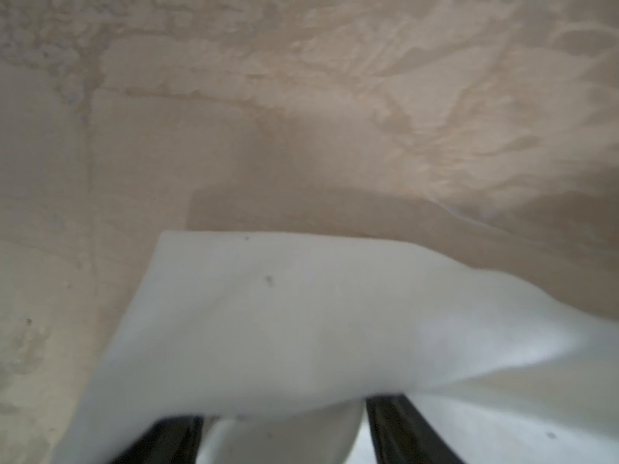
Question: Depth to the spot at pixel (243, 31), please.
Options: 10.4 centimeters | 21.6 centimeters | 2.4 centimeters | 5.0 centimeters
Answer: 10.4 centimeters

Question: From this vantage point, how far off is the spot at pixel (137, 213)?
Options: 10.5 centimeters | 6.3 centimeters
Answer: 10.5 centimeters

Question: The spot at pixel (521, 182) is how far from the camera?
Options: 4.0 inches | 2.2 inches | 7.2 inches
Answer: 4.0 inches

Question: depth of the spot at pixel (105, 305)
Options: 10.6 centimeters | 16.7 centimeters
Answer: 10.6 centimeters

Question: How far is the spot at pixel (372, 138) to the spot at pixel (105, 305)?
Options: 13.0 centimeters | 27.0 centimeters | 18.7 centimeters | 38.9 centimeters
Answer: 13.0 centimeters

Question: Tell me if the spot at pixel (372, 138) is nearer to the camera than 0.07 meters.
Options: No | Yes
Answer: No

